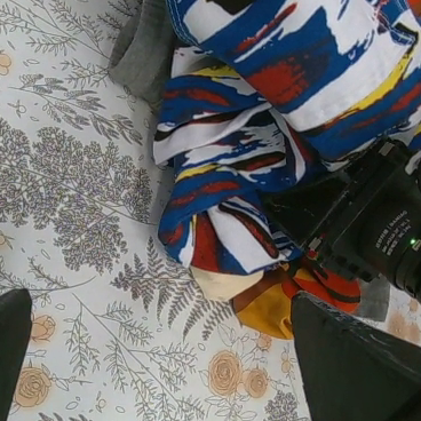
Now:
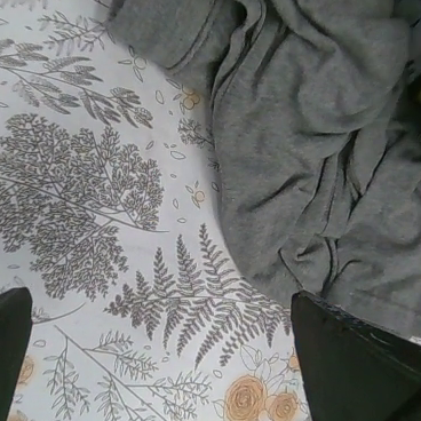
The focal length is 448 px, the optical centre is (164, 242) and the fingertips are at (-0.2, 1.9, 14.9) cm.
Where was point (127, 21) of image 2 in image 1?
[126, 66]
